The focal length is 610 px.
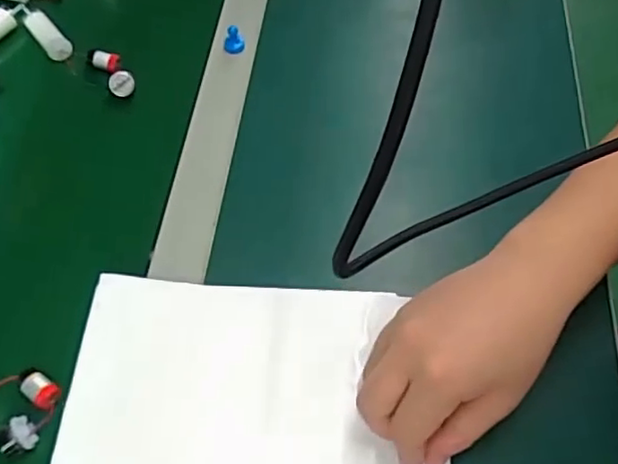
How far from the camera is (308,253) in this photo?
0.658 meters

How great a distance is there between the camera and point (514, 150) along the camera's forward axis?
2.180 feet

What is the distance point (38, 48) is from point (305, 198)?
29.5 cm

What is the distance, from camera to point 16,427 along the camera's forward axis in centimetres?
39.7

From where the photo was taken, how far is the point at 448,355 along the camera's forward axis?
0.337 metres

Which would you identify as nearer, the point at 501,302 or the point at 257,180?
the point at 501,302

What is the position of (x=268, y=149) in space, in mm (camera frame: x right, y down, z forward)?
(-41, -86, 628)

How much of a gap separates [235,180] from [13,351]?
0.252 meters

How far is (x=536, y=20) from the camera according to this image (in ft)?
2.122

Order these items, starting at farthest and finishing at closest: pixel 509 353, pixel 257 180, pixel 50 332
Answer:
pixel 257 180
pixel 50 332
pixel 509 353

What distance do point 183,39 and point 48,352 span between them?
48.08 inches

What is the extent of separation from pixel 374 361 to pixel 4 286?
0.329m

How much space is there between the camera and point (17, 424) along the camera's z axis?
0.399 m

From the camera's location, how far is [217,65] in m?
0.577

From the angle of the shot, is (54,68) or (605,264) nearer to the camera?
(605,264)

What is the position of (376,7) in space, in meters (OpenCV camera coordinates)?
(0.068, -0.225, 0.590)

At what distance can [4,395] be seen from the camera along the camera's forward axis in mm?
413

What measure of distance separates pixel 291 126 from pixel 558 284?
33.3 centimetres

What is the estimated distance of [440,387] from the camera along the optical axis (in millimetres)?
335

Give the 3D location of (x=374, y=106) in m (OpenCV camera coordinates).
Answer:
(0.069, -0.131, 0.621)

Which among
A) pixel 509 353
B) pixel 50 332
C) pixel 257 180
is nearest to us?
pixel 509 353

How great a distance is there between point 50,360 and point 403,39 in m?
0.432
